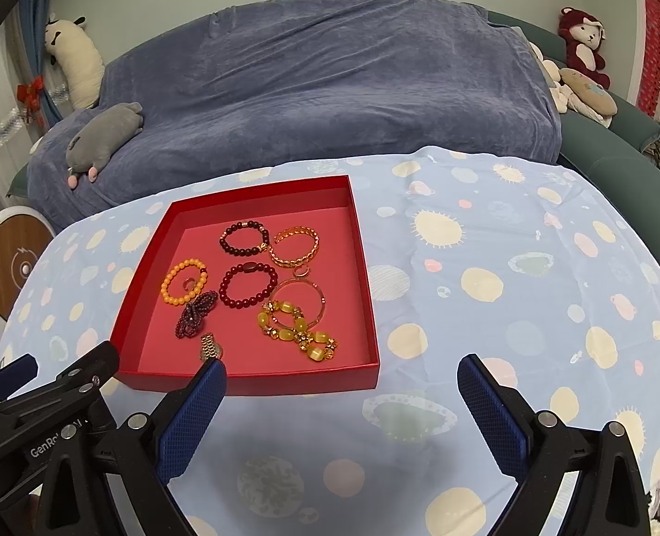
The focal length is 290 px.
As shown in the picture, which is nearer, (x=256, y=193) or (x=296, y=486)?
(x=296, y=486)

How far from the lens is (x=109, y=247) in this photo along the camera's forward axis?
388 mm

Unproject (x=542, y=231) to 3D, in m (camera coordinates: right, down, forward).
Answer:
(0.287, -0.054, 0.312)

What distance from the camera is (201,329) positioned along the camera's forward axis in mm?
264

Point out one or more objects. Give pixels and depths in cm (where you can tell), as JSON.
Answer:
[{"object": "dark beaded strand", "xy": [195, 314]}, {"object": "gold watch", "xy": [210, 349], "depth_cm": 24.3}, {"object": "tablecloth", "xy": [526, 270], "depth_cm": 27.2}, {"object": "blue-grey blanket", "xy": [318, 71], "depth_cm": 96.7}, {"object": "gold chain bracelet", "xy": [295, 247]}, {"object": "red box", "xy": [359, 266]}]

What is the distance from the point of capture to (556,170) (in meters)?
0.428

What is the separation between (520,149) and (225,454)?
3.859 feet

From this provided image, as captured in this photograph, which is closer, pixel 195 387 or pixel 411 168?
pixel 195 387

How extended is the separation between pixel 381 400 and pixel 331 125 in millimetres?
805

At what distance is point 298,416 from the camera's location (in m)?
0.201

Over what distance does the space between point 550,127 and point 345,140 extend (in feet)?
2.745

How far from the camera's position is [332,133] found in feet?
2.667

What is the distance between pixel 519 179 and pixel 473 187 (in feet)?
0.377

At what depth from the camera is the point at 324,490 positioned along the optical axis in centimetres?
15.9

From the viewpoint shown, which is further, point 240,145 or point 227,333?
point 240,145

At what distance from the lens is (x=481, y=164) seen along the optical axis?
1.428 feet

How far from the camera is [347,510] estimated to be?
5.79 inches

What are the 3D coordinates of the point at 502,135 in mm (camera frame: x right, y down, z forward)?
(606, -483, 808)
